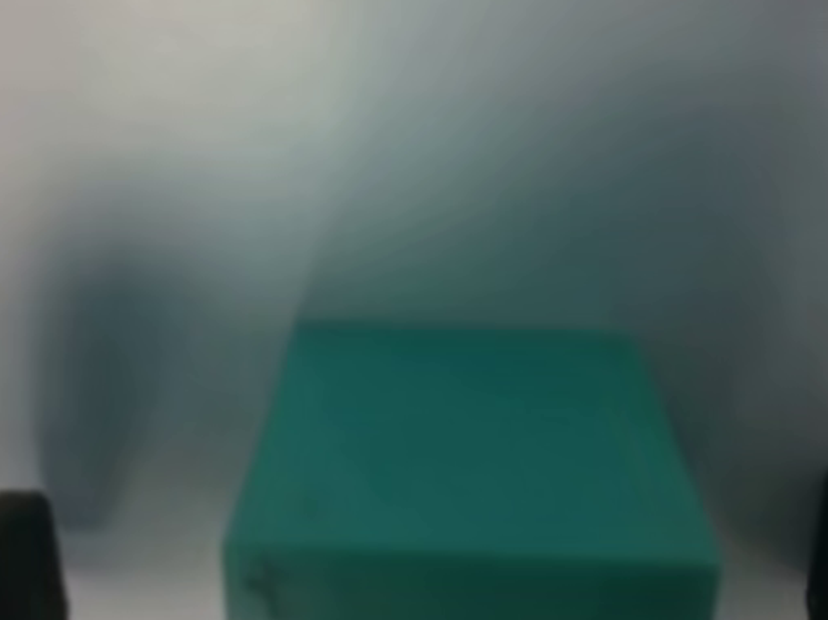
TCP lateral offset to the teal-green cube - right 0.003 meters
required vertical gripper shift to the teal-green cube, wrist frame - up 0.025 meters
